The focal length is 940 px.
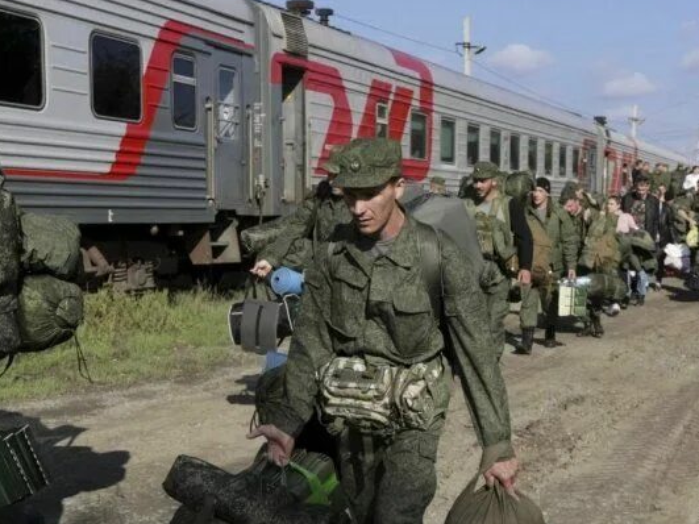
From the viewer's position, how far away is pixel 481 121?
713 inches

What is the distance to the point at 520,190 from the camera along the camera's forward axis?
873cm

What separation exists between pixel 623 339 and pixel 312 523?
875 centimetres

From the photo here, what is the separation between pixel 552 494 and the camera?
5.29m

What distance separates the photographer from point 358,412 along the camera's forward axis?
124 inches

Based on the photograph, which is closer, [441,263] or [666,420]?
[441,263]

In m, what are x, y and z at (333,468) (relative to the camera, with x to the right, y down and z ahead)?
(-0.06, 0.79, 3.58)

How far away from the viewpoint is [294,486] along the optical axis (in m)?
3.32

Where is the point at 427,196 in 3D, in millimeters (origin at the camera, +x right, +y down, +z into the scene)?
(331, -278, 4086)

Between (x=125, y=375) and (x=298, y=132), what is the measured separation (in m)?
5.29

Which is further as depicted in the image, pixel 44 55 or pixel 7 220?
pixel 44 55

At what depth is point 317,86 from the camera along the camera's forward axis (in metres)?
12.8

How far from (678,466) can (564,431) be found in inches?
38.8

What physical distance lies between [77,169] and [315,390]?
19.9 ft

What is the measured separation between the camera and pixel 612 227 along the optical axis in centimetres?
1246

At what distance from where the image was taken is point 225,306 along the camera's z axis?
37.2 feet

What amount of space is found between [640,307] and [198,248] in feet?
22.7

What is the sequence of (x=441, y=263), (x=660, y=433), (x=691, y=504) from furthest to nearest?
(x=660, y=433)
(x=691, y=504)
(x=441, y=263)

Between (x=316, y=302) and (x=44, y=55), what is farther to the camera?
(x=44, y=55)

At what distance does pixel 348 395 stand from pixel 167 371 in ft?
17.9

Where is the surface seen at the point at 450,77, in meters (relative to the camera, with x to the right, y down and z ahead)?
(1.78, -3.26, 16.95)

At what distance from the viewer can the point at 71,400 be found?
23.2 ft

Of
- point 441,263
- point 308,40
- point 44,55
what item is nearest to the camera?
point 441,263
